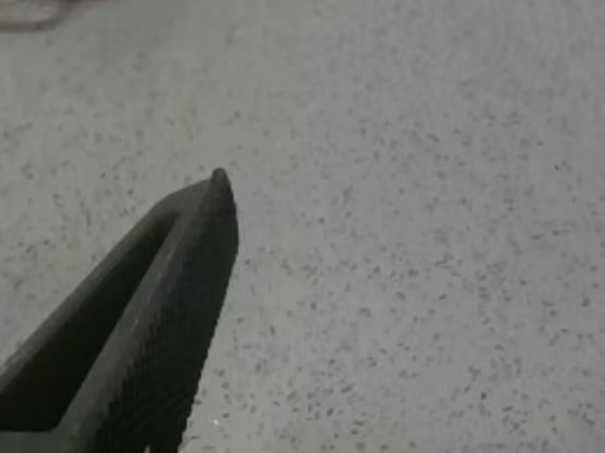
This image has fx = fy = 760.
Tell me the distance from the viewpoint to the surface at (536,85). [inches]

16.9in

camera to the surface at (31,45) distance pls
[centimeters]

51.1cm

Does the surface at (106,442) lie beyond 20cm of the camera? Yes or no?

no

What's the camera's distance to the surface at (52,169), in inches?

16.6in

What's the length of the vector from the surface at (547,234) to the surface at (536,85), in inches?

4.8in

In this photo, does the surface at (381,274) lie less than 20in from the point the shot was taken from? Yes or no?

yes

